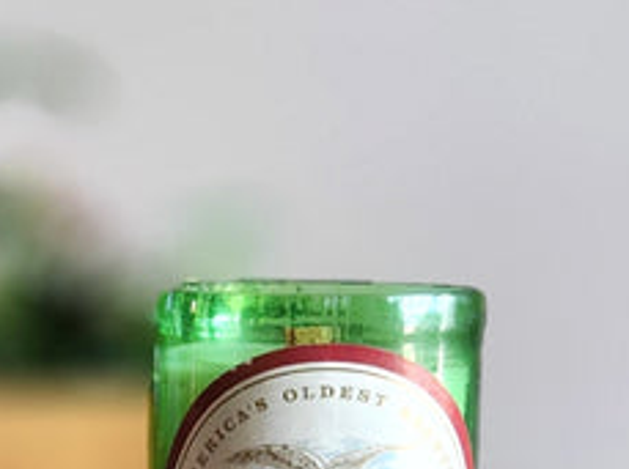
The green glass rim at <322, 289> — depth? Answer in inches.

around 20.0 inches

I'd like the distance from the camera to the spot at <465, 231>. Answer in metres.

around 1.294 metres

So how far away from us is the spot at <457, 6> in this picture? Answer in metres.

around 1.278 metres

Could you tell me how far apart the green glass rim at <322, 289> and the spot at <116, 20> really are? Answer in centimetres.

around 84.5 centimetres

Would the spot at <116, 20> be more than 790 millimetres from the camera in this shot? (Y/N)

Y

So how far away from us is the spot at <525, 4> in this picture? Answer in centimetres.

around 126.7 centimetres

